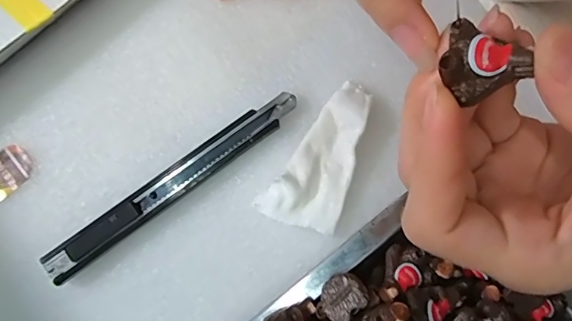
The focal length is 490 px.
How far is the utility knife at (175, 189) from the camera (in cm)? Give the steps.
Opposite edges: (47, 274), (294, 95)
Physical size across the line of sight ≈ 14.4 cm
Apparent size = sqrt((294 - 47)^2 + (274 - 95)^2) = 305 px
Depth = focal length * physical size / apparent size = 490 * 14.4 / 305 = 23.1 cm
